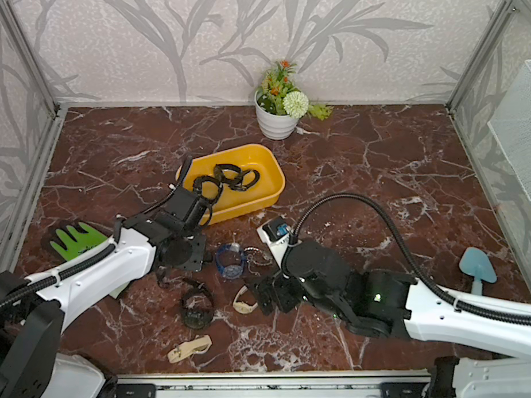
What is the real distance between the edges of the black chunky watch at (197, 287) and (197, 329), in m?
0.08
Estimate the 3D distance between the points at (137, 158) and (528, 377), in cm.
89.3
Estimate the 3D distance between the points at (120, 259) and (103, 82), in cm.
77.1
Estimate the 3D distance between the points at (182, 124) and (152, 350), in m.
0.59
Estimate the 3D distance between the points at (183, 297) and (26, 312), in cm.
43.6
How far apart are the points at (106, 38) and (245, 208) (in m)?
0.57
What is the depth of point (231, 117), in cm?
121.1
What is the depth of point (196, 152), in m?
1.14
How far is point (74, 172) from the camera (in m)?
1.09
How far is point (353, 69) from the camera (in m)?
1.19
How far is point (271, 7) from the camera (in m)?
1.04
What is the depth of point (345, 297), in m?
0.57
